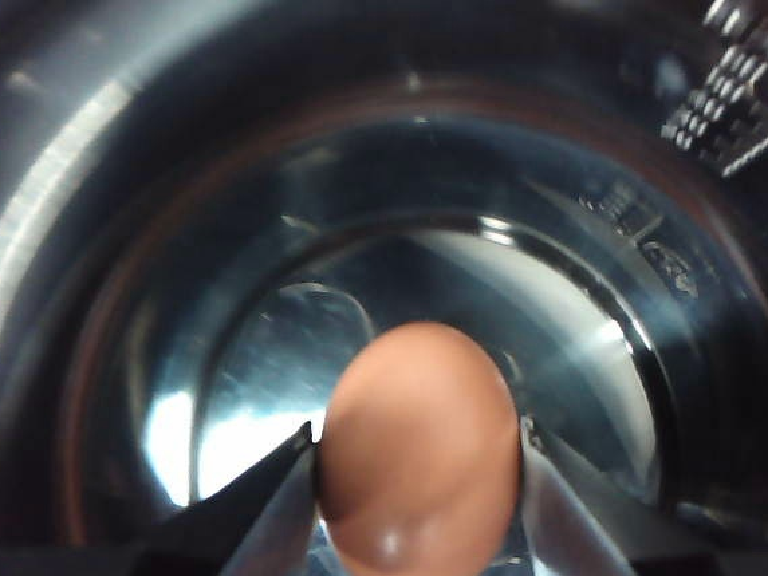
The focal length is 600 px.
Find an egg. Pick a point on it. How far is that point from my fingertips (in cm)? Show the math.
Where the fingertips would meet: at (418, 436), depth ≈ 13.4 cm
Egg: at (418, 461), depth ≈ 10.8 cm
Forward = object depth − fingertip depth = 10.8 − 13.4 = -2.6 cm
Right of the fingertips ≈ 0.0 cm
Down from the fingertips ≈ -0.1 cm
Distance = √(forward² + right² + down²) = √((-2.6)² + 0.0² + (-0.1)²) = 2.6 cm
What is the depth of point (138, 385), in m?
0.162
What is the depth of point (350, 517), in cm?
11.1
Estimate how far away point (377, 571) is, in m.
0.108
